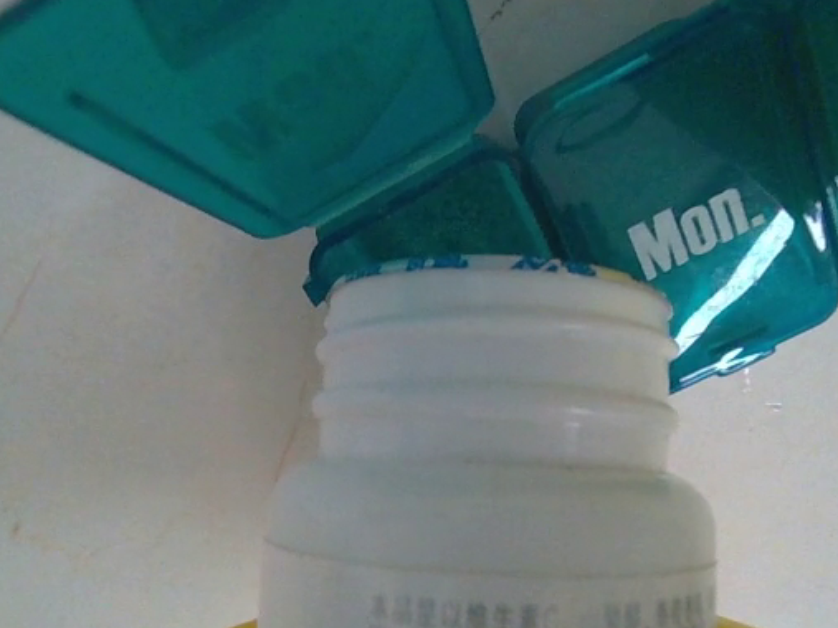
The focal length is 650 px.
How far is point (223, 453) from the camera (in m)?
0.110
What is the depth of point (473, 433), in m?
0.060
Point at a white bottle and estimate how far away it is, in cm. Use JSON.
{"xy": [486, 618], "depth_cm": 5.6}
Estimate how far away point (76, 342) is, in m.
0.099
